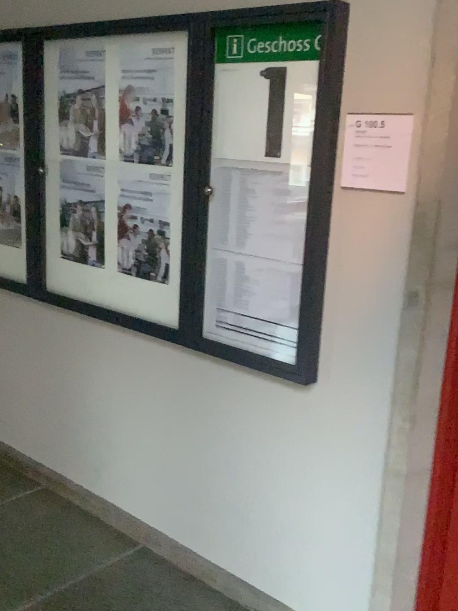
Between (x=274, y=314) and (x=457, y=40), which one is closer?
(x=457, y=40)

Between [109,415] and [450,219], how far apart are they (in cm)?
170

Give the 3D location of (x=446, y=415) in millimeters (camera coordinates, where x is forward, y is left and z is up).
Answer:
(2044, -626, -315)

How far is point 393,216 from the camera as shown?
201 cm

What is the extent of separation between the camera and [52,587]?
2590 mm

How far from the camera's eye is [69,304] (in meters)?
3.08

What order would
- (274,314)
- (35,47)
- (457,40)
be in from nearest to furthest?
(457,40) < (274,314) < (35,47)

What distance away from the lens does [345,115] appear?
2.04m

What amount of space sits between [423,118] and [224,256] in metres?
0.84

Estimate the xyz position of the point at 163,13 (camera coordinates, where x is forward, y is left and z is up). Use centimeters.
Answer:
(248, 23, 101)

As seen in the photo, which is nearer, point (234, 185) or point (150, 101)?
point (234, 185)

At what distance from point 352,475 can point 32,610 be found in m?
1.19

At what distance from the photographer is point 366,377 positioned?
213cm

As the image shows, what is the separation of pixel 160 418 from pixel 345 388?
0.89m

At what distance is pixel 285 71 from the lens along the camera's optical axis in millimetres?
2166

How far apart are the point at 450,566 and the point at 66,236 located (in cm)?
195

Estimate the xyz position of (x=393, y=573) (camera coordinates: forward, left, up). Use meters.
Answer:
(2.15, -0.49, -0.80)

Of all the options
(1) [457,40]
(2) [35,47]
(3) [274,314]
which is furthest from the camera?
(2) [35,47]

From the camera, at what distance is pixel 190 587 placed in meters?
2.62

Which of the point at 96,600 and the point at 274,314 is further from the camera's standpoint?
the point at 96,600

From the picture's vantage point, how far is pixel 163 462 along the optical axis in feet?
9.23

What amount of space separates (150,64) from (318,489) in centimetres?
158

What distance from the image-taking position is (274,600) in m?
2.49
